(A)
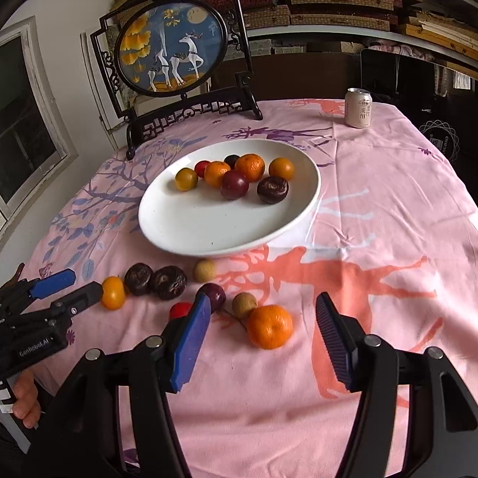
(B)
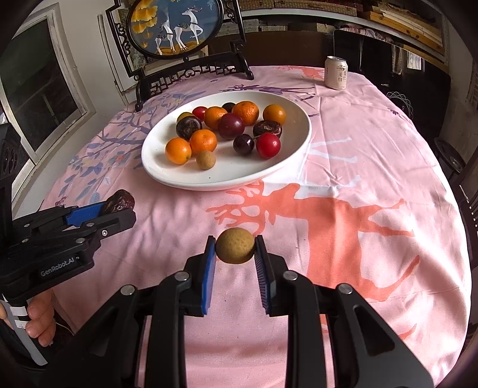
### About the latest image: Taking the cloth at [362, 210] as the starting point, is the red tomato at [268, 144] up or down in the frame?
Up.

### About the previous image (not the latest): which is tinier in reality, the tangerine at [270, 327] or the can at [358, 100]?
The tangerine.

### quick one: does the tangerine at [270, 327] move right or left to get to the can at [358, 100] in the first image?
Right.

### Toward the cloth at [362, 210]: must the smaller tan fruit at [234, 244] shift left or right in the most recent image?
Right.

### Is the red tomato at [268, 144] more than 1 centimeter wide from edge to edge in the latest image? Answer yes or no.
Yes.

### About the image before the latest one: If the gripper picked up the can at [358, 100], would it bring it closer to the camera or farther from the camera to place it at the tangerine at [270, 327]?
Closer.

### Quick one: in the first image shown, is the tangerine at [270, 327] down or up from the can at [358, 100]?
Down.

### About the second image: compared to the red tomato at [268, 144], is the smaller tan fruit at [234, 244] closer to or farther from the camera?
Closer.

